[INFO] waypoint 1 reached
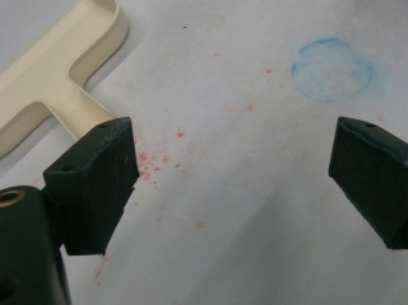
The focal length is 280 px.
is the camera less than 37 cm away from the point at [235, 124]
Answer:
Yes.
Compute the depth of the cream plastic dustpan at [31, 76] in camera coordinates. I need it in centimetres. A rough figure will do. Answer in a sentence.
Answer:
The distance between the camera and the cream plastic dustpan at [31, 76] comes out to 25 cm.
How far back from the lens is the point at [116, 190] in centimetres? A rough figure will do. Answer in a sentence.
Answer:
By my estimate, the point at [116, 190] is 9 cm from the camera.
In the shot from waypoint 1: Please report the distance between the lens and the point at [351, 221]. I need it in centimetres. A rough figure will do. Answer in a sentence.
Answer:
The range from the camera to the point at [351, 221] is 13 cm.
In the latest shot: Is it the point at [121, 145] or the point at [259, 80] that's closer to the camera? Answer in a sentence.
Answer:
Of the point at [121, 145] and the point at [259, 80], nearest the camera position is the point at [121, 145].
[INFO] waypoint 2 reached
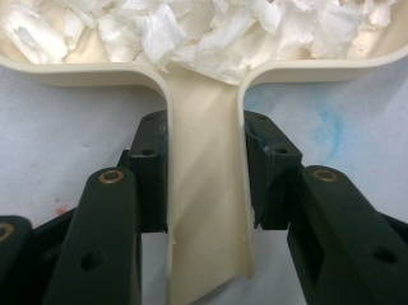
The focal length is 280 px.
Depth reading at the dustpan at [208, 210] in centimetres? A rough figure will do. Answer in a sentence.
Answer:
From the lens, the dustpan at [208, 210] is about 10 cm away.
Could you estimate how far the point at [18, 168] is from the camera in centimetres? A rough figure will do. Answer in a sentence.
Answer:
The distance from the camera to the point at [18, 168] is 11 cm.
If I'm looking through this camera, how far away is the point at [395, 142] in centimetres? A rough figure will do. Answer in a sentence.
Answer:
The point at [395, 142] lies at roughly 12 cm from the camera.
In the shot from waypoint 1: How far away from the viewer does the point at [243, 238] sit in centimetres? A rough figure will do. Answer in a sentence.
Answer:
In camera coordinates, the point at [243, 238] has a depth of 14 cm.
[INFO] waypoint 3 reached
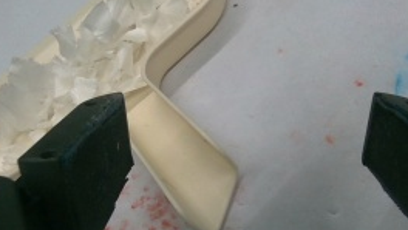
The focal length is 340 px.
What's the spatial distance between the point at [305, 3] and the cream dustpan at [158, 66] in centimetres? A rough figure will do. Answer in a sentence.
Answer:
Between the point at [305, 3] and the cream dustpan at [158, 66], the distance is 8 cm.
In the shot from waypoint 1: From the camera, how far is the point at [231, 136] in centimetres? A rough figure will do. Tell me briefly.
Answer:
The scene depth at the point at [231, 136] is 16 cm.
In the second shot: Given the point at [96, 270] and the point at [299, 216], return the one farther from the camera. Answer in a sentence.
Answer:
Of the point at [96, 270] and the point at [299, 216], the camera is farther from the point at [299, 216].
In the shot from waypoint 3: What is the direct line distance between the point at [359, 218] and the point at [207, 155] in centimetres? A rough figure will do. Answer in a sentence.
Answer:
Going straight from the point at [359, 218] to the point at [207, 155] covers 7 cm.
